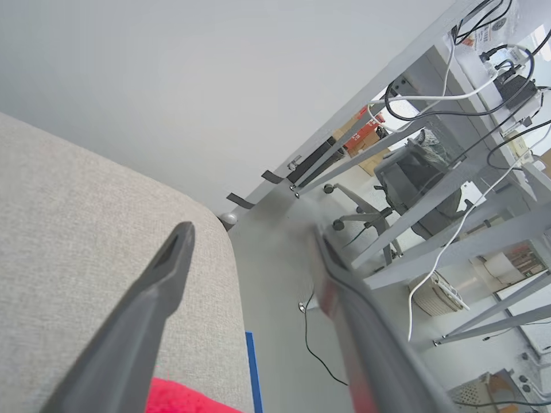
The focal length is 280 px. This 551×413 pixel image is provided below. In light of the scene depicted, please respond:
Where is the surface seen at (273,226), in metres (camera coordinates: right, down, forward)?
(-0.014, 0.109, 1.575)

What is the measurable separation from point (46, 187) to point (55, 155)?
0.153ft

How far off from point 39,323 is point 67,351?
28mm

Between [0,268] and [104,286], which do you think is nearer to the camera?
[0,268]

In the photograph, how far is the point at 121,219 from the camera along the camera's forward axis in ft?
0.920

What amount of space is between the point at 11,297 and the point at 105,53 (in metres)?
0.316

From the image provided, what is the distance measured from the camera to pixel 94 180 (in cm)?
27.9

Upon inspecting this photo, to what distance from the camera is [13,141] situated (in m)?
0.233

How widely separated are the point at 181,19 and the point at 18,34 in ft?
0.670

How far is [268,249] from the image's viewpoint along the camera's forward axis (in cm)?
138.8

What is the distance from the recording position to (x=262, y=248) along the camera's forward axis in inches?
53.63

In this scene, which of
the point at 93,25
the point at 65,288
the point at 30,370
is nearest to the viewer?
the point at 30,370

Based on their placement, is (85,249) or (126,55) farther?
(126,55)

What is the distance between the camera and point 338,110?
391 mm

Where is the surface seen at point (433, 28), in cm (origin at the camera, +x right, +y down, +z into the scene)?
(16.5, -18.6, 31.0)

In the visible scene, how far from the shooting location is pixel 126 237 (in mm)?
272

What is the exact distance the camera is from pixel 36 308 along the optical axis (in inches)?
7.02

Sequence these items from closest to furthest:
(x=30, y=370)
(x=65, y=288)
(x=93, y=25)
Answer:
(x=30, y=370)
(x=65, y=288)
(x=93, y=25)

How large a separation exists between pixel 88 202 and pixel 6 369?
154mm

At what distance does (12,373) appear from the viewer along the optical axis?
150 millimetres

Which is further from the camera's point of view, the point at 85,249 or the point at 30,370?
the point at 85,249

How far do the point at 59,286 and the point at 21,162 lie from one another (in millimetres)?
124

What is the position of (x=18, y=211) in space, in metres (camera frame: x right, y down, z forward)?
(-0.208, 0.004, 0.203)
